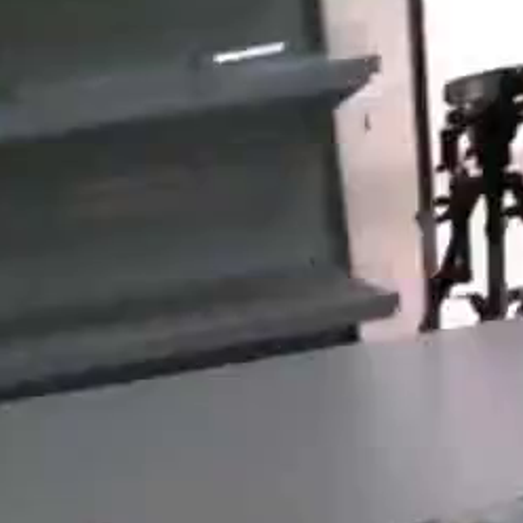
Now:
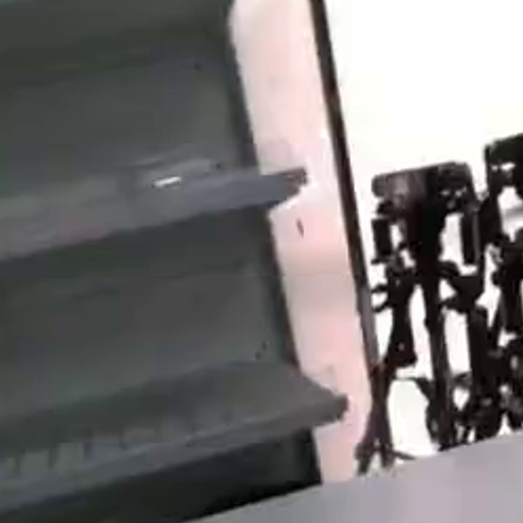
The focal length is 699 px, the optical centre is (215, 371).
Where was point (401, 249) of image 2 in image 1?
[468, 158]
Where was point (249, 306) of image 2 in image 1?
[307, 208]
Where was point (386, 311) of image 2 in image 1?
[446, 222]
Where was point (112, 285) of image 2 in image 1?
[173, 176]
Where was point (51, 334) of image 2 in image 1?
[110, 220]
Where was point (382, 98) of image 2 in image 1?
[465, 3]
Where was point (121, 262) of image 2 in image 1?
[183, 153]
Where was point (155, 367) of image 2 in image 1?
[208, 262]
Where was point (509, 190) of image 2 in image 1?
out of view
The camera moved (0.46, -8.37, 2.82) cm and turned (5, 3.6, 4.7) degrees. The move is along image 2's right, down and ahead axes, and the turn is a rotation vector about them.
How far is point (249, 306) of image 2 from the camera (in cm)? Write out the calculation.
In image 1: (307, 208)
Lens distortion: small
Without the rotation = (307, 208) rotated by (-5, -3.6, -4.7) degrees = (251, 267)
Shift in y = 267 - 306 = -39 px
Pixels from centre = 267 - 371 = -104 px
Depth = (focal length * move down - pixels from centre * move ahead) / shift = (699 * (-8.37) - (-104) * 2.82) / (-39) = (-5850.63 - (-293.28)) / (-39) = -5557.35 / (-39) = 142.5 cm
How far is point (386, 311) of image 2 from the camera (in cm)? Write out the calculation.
In image 1: (446, 222)
Lens distortion: small
Without the rotation = (446, 222) rotated by (-5, -3.6, -4.7) degrees = (385, 271)
Shift in y = 271 - 311 = -40 px
Pixels from centre = 271 - 371 = -100 px
Depth = (focal length * move down - pixels from centre * move ahead) / shift = (699 * (-8.37) - (-100) * 2.82) / (-40) = (-5850.63 - (-282)) / (-40) = -5568.63 / (-40) = 139.2 cm
